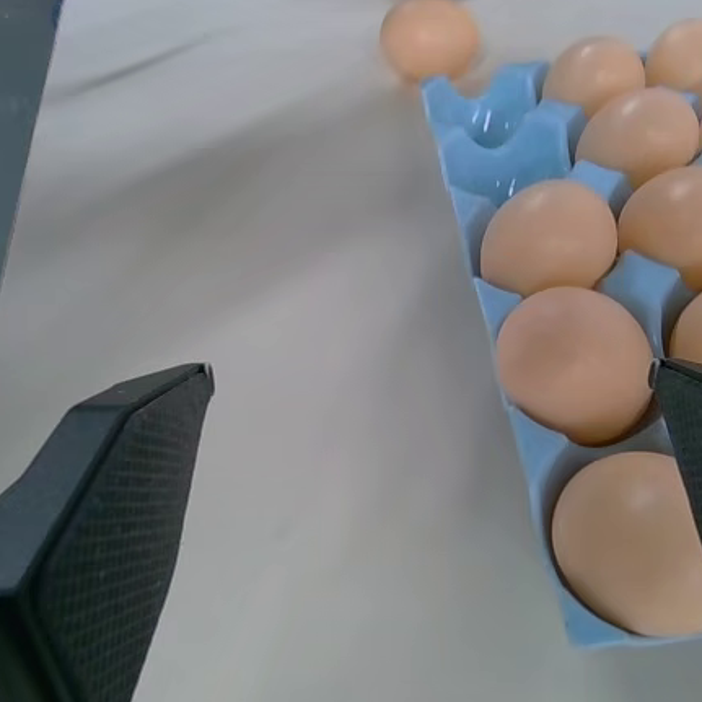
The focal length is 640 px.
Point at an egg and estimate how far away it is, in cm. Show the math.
Position in the image: (572, 354)
Edges: (503, 323), (648, 399)
Size in pixels = √((648 - 503)² + (399 - 323)²) = 164 px
Physical size ≈ 4.1 cm
Distance = focal length × physical size / size in pixels = 640 × 4.1 / 164 = 16.0 cm
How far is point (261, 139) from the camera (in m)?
0.311
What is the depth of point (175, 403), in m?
0.087
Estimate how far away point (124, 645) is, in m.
0.069
